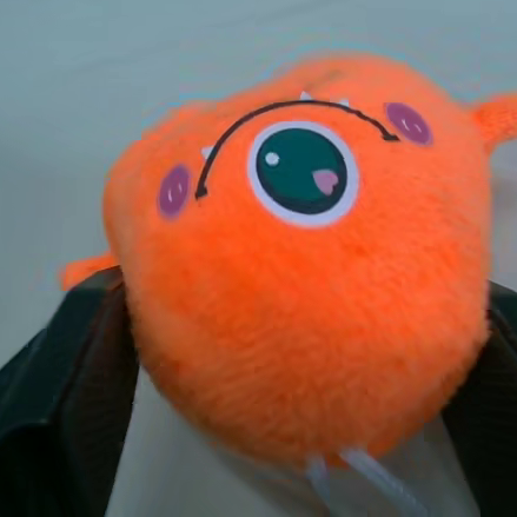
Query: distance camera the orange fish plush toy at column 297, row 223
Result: 7.2 centimeters
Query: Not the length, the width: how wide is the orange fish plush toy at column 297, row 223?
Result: 7.8 centimeters
